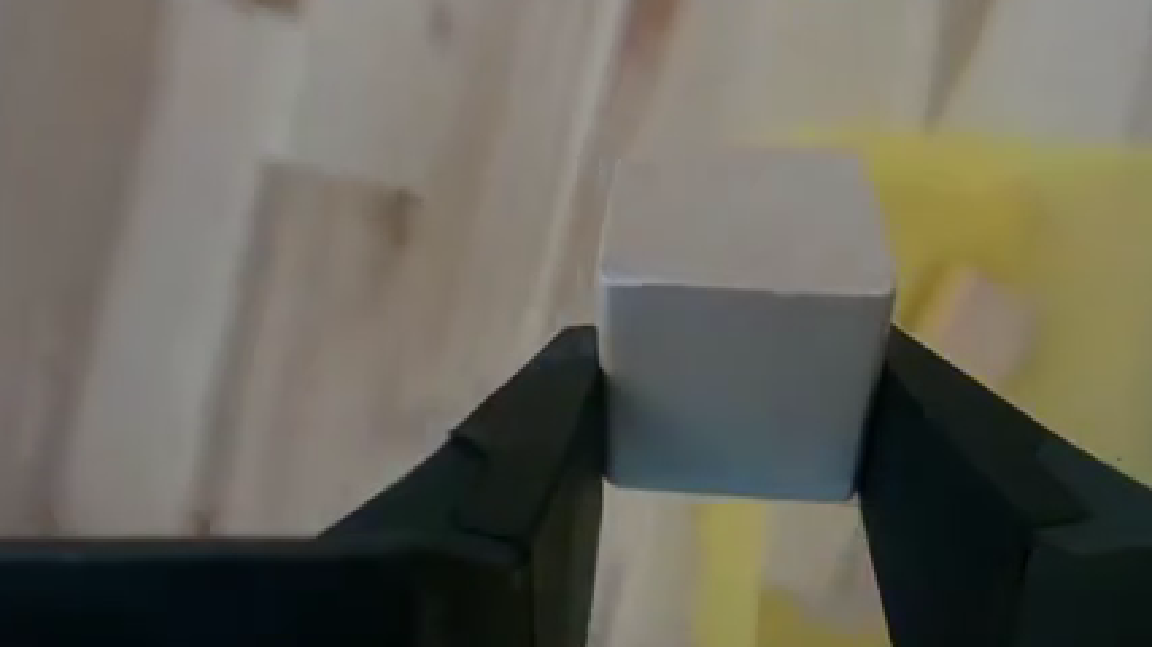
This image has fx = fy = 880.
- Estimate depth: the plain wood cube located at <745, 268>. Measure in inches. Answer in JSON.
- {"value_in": 3.3}
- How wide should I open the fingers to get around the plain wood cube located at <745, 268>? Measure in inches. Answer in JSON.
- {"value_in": 1.1}
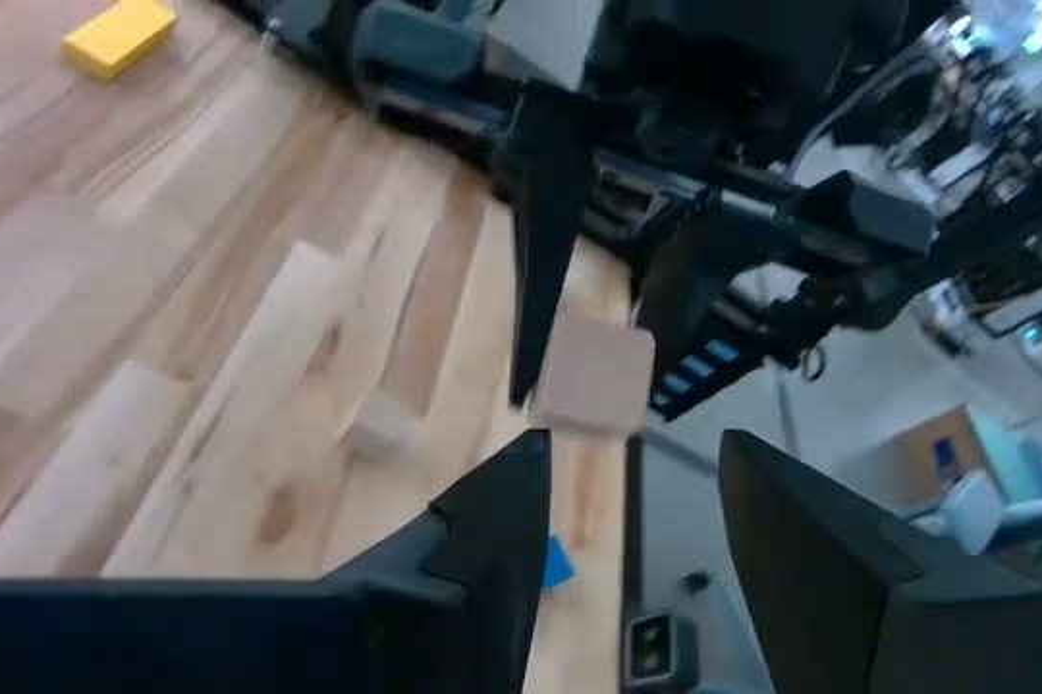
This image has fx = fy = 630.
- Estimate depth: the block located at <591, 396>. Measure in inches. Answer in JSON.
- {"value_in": 7.0}
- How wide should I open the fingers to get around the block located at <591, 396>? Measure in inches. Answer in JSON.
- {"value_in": 1.2}
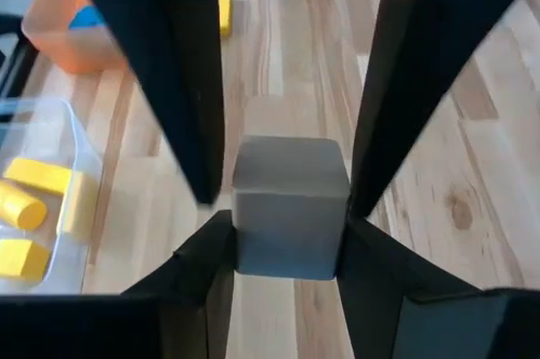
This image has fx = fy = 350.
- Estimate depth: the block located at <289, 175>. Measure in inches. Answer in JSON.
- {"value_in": 3.5}
